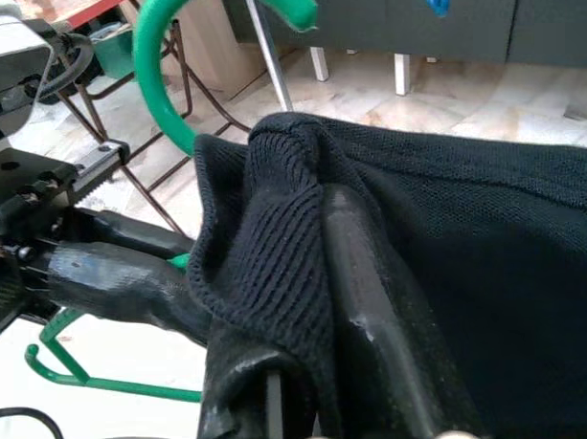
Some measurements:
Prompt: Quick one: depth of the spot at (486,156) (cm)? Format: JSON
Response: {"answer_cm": 9.2}

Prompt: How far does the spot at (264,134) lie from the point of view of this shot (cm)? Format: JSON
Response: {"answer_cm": 8.3}

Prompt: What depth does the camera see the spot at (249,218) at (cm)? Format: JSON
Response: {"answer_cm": 7.0}

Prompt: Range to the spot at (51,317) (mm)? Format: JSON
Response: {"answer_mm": 157}

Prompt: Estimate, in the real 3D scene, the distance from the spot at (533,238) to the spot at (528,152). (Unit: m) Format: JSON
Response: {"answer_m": 0.020}

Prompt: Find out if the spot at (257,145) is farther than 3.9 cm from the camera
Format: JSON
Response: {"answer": true}

